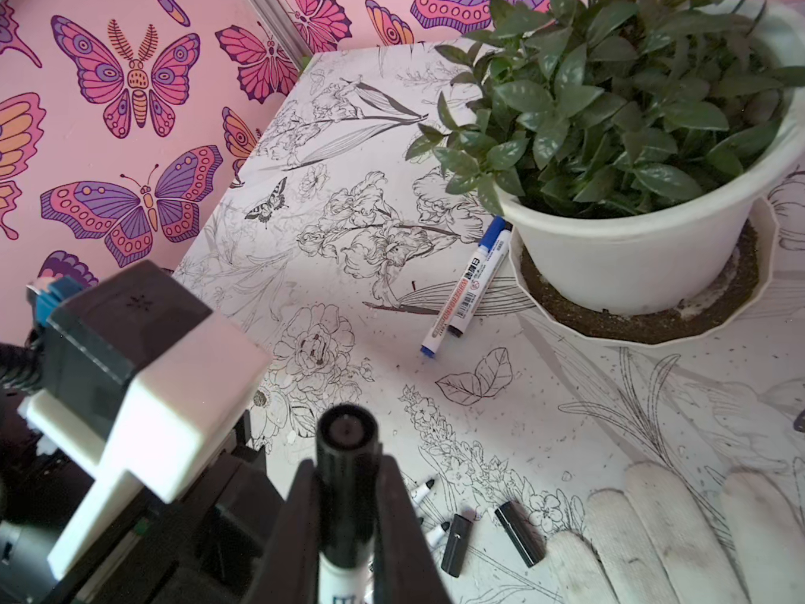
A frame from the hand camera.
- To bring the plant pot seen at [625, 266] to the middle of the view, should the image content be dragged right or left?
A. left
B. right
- A. left
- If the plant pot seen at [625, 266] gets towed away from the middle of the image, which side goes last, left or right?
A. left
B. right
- A. left
